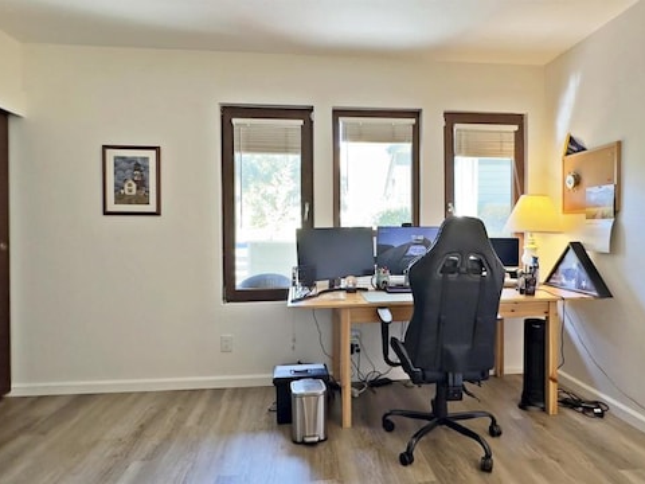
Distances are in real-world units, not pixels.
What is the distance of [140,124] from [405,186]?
2.07 m

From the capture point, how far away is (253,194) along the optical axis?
359 cm

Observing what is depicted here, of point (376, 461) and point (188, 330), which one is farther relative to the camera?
point (188, 330)

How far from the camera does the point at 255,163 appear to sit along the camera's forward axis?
359cm

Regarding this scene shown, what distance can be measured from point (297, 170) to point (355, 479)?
7.41 ft

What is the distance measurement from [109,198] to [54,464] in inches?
70.6

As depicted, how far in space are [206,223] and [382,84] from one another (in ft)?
5.74

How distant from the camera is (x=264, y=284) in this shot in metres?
3.61

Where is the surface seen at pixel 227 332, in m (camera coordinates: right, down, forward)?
(-0.72, 0.70, 3.53)

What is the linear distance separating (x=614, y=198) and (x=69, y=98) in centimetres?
381

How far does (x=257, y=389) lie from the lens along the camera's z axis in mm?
3473

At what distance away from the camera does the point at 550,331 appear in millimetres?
2871

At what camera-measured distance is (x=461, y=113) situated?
12.0ft

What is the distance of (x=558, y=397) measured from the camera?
3.03 meters

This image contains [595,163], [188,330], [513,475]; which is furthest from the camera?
[188,330]

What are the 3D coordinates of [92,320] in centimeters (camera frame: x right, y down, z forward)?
(-170, 58, 347)

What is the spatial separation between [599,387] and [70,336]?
12.3ft

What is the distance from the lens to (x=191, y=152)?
3.49 m

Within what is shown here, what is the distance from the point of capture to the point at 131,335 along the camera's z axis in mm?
3483

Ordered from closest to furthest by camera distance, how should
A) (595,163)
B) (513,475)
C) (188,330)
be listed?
(513,475)
(595,163)
(188,330)

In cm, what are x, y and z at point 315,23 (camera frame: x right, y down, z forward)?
(-4, -142, 295)

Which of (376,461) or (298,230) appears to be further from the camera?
(298,230)
